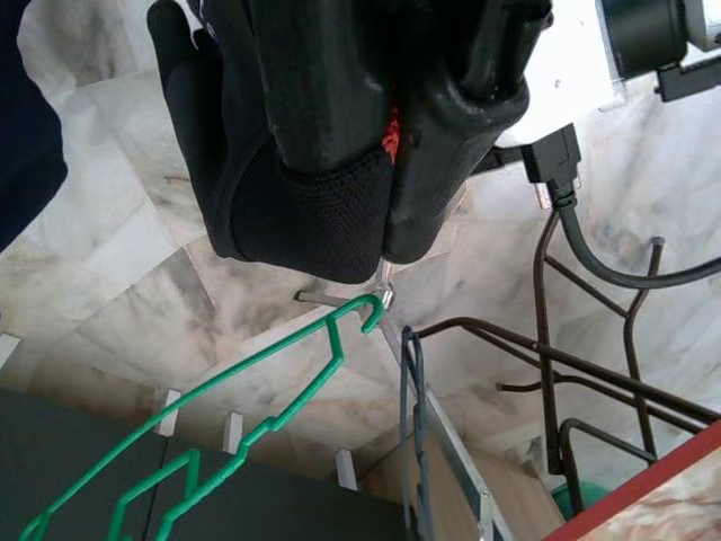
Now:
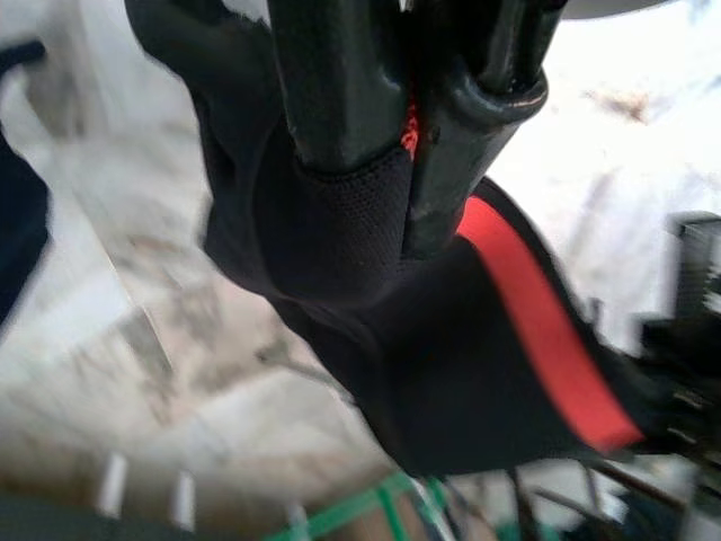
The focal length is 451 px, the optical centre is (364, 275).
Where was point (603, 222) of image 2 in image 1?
[662, 146]
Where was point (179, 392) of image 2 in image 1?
[223, 331]
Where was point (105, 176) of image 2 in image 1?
[138, 115]
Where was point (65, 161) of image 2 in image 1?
[100, 99]
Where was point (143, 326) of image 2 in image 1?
[185, 264]
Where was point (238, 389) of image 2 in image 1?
[277, 328]
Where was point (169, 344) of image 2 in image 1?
[209, 281]
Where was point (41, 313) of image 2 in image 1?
[94, 251]
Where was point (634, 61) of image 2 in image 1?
out of view
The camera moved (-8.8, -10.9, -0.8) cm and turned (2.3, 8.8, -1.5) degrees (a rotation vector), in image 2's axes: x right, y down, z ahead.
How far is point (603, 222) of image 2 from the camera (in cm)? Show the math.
Match in image 1: (662, 146)
Lens distortion: small
Corrected for the turn = (662, 146) rotated by (-2.3, -8.8, 1.5) degrees = (571, 181)
Disparity in y = 181 − 222 = -41 px
Pixels from centre = 181 − 275 = -94 px
Depth = (focal length × move down − pixels from centre × move ahead) ÷ disparity = (451 × (-10.9) − (-94) × (-0.8)) ÷ (-41) = (-4915.9 − 75.2) ÷ (-41) = -4991.1 ÷ (-41) = 121.7 cm
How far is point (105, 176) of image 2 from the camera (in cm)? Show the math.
Match in image 1: (138, 115)
Lens distortion: small
Corrected for the turn = (138, 115) rotated by (-2.3, -8.8, 1.5) degrees = (52, 114)
Disparity in y = 114 − 176 = -62 px
Pixels from centre = 114 − 275 = -161 px
Depth = (focal length × move down − pixels from centre × move ahead) ÷ disparity = (451 × (-10.9) − (-161) × (-0.8)) ÷ (-62) = (-4915.9 − 128.8) ÷ (-62) = -5044.7 ÷ (-62) = 81.4 cm
